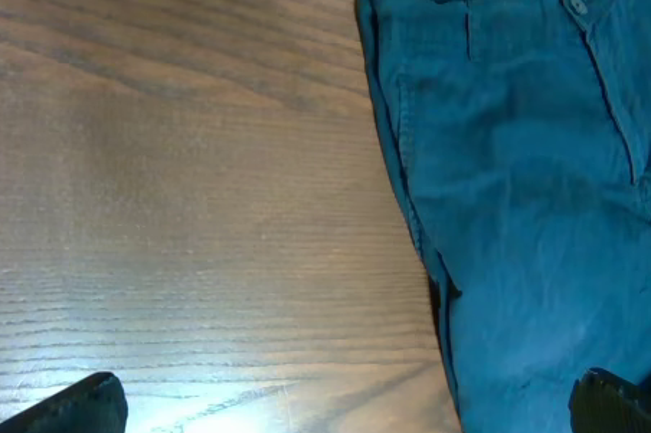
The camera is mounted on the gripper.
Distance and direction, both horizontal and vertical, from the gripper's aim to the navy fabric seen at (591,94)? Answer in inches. 7.9 to the right, 0.2 up
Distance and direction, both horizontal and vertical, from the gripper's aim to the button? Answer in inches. 7.3 to the right, 2.9 up
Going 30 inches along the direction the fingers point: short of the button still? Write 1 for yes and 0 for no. 0
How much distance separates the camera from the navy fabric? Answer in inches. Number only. 15.2
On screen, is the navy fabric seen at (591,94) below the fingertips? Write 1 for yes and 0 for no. 0
